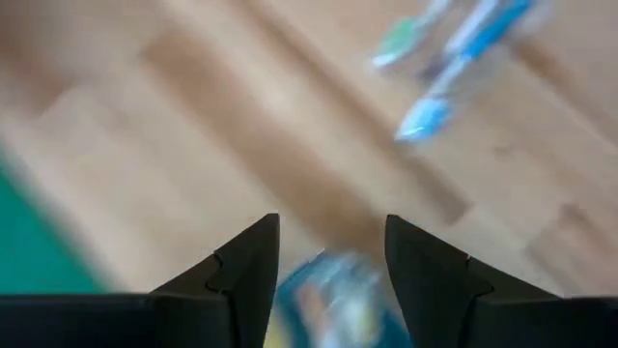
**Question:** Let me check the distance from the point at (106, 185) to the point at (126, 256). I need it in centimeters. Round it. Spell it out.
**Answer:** five centimetres

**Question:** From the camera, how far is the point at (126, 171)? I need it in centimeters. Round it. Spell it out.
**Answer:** twenty-one centimetres

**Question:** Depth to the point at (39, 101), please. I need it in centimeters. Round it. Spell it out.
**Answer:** twenty-two centimetres

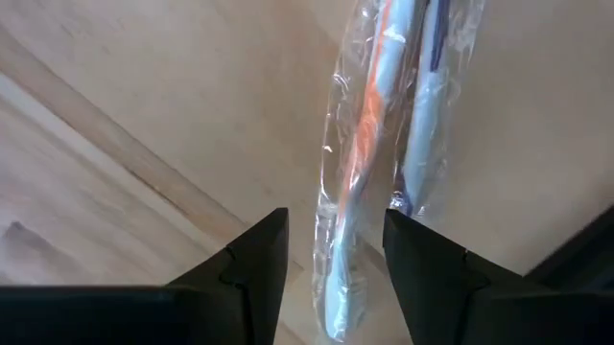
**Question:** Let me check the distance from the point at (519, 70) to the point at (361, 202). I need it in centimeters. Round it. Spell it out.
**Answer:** nine centimetres

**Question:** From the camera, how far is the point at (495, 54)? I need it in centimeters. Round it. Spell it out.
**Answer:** twelve centimetres

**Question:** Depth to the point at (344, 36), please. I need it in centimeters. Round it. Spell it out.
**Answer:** eleven centimetres

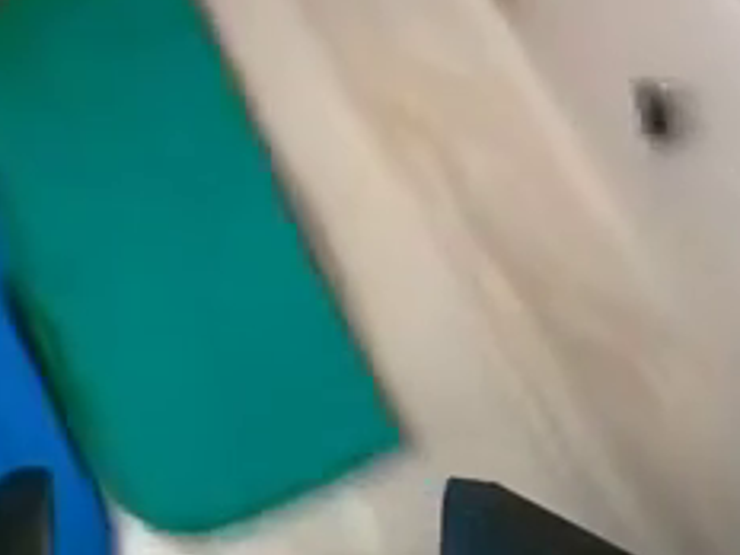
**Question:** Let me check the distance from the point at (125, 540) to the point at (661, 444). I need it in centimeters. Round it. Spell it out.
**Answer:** sixteen centimetres

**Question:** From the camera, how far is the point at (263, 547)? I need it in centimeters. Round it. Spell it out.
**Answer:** twenty-eight centimetres

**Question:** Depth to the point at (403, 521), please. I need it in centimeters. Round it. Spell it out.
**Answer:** twenty-seven centimetres

